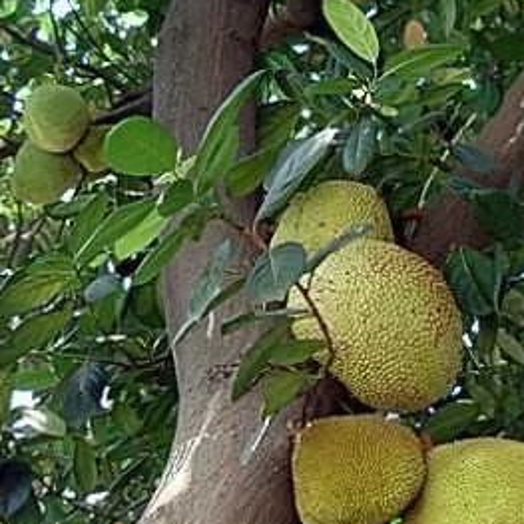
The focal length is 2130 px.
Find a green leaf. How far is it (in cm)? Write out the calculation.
Pixel: (224, 134)
Opposite edges: (198, 190), (256, 70)
Size in pixels = sqrt((256 - 198)**2 + (190 - 70)**2) = 133 px
True size ~ 17.6 cm
Depth = focal length * true size / size in pixels = 2130 * 17.6 / 133 = 281.9 cm
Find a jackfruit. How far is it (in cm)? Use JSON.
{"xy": [503, 519], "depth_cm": 328.2}
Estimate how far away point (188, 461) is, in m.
3.081
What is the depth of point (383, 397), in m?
3.272
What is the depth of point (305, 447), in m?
3.158
